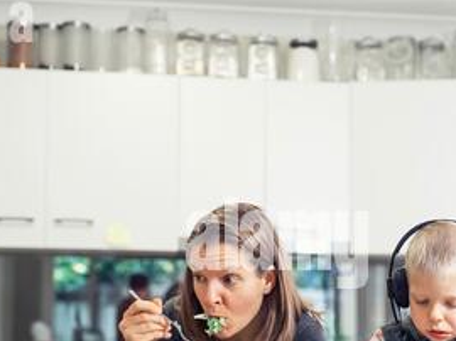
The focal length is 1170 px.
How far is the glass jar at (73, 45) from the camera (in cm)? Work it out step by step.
Edge pixels: (74, 20), (74, 70)
Actual size ≈ 12.8 cm
Size in the image = 70 - 20 = 50 px
Depth = focal length * actual size / size in the image = 1170 * 12.8 / 50 = 299.5 cm
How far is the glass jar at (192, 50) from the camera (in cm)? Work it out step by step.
Edge pixels: (190, 30), (190, 75)
Actual size ≈ 11.9 cm
Size in the image = 75 - 30 = 45 px
Depth = focal length * actual size / size in the image = 1170 * 11.9 / 45 = 309.4 cm
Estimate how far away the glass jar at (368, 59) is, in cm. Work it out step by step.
Edge pixels: (369, 37), (369, 81)
Actual size ≈ 11.7 cm
Size in the image = 81 - 37 = 44 px
Depth = focal length * actual size / size in the image = 1170 * 11.7 / 44 = 311.1 cm
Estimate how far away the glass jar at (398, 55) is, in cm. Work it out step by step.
Edge pixels: (399, 35), (399, 79)
Actual size ≈ 11.8 cm
Size in the image = 79 - 35 = 44 px
Depth = focal length * actual size / size in the image = 1170 * 11.8 / 44 = 313.8 cm
